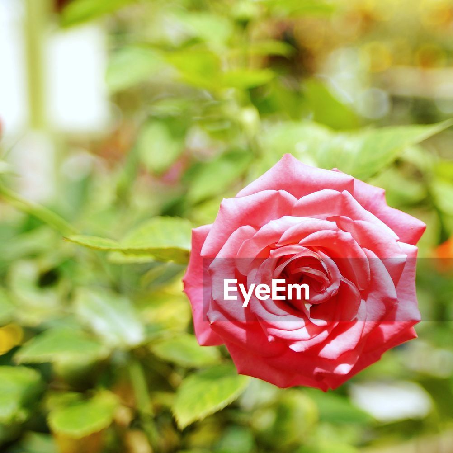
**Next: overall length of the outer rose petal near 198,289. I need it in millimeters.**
37 millimetres

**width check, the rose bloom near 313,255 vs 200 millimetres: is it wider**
Nope

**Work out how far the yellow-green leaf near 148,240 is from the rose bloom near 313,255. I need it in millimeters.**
63 millimetres

